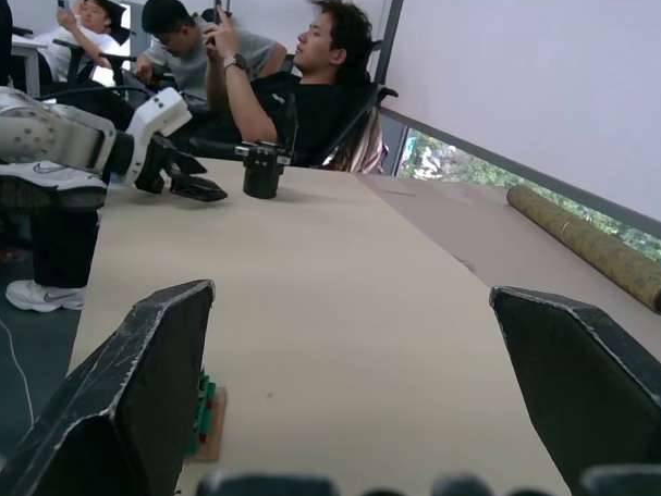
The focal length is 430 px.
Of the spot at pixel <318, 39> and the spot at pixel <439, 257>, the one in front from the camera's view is the spot at pixel <439, 257>.
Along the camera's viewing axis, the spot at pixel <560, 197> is 904mm out.
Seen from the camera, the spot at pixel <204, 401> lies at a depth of 241mm.
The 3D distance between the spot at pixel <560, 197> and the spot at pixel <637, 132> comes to 182mm.
